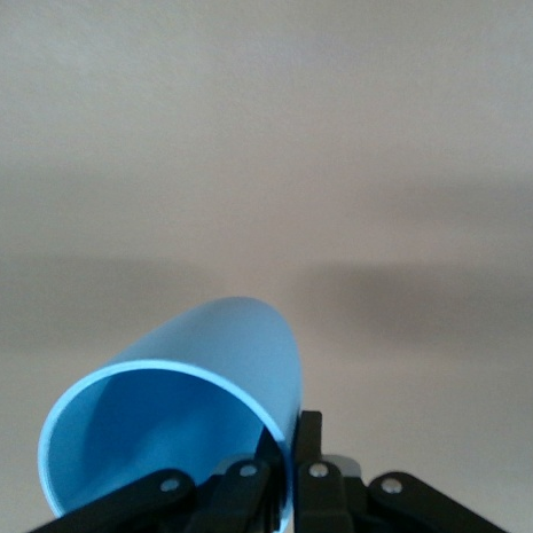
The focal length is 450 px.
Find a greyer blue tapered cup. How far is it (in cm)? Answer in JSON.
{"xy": [187, 400], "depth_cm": 21.0}
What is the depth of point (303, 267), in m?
0.354
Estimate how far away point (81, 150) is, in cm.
32.2
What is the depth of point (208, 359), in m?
0.131
